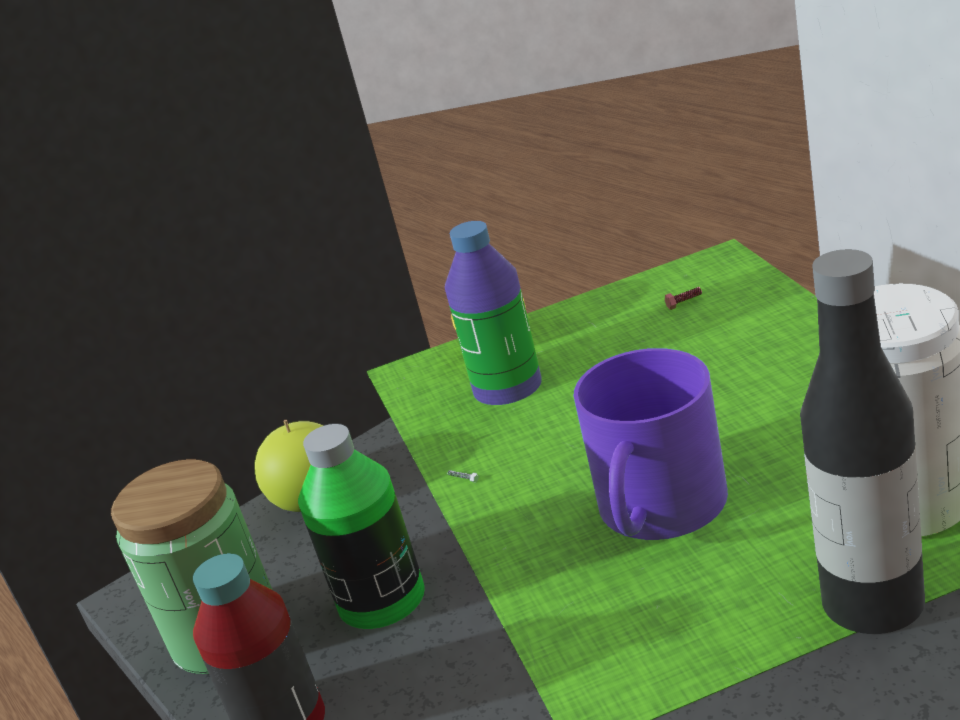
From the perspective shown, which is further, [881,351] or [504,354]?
[504,354]

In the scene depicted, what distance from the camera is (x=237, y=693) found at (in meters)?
0.736

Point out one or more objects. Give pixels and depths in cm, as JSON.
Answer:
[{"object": "bottle", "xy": [251, 646], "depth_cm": 72.0}, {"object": "jar", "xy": [176, 540], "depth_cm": 78.2}]

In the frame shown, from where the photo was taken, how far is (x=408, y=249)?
3.085 metres

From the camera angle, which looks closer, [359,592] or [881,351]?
[881,351]

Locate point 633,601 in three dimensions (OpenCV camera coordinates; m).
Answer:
(0.099, 0.155, 0.806)

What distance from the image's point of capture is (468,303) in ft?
3.278

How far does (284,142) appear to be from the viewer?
1.331 metres

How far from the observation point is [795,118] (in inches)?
127.83

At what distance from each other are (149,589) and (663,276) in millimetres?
580

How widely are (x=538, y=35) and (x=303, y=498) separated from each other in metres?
3.180

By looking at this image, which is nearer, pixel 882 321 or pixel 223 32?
pixel 882 321

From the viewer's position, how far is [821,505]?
70.7cm

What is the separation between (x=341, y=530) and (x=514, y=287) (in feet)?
0.953

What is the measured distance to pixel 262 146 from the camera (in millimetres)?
1317

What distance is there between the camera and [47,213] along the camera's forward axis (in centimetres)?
120.2

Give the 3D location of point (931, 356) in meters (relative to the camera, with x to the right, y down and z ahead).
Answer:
(0.263, -0.002, 0.732)

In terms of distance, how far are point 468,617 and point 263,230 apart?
0.643m
